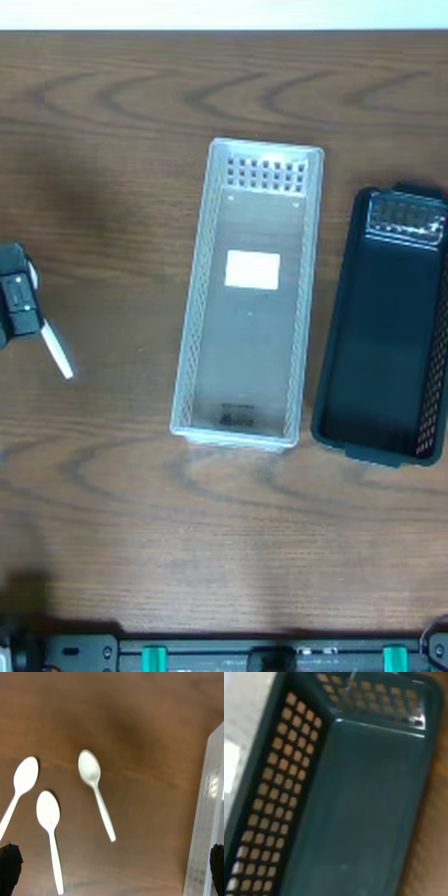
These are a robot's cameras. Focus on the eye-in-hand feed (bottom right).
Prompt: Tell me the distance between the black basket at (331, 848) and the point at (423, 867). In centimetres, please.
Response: 8.2cm.

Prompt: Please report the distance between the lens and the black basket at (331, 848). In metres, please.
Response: 0.361m.

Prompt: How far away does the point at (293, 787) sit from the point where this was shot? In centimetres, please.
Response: 36.0cm.

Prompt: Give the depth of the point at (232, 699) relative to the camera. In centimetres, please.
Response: 43.3cm.

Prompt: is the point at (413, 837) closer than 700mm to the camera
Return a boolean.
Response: True

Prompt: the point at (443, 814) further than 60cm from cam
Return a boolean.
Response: False

